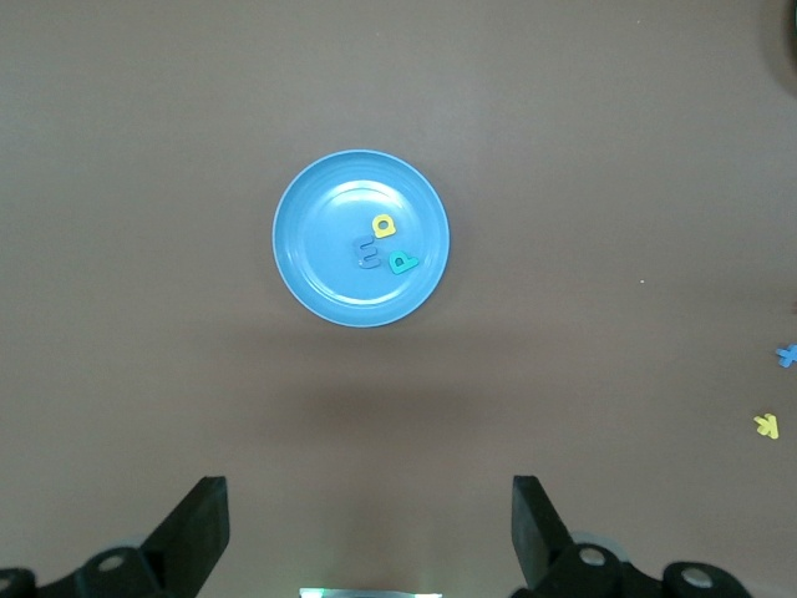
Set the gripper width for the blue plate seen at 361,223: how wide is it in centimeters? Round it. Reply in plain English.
Just about 20 cm.
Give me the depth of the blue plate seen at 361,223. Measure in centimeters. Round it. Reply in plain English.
The depth is 56 cm.
